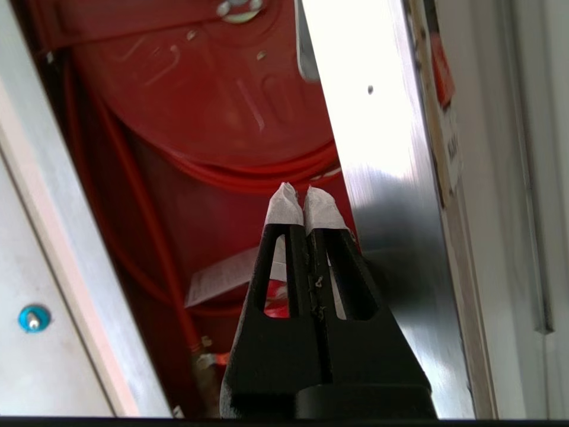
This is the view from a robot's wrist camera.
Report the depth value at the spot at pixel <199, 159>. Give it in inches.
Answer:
About 18.9 inches.
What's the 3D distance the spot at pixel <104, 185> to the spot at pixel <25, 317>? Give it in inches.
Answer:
About 12.8 inches.
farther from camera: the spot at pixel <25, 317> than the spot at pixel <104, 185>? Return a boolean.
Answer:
True
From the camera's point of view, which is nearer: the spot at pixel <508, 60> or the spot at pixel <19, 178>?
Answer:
The spot at pixel <508, 60>.
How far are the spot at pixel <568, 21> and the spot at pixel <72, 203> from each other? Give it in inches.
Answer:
About 24.6 inches.
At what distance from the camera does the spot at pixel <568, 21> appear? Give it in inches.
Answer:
About 18.1 inches.
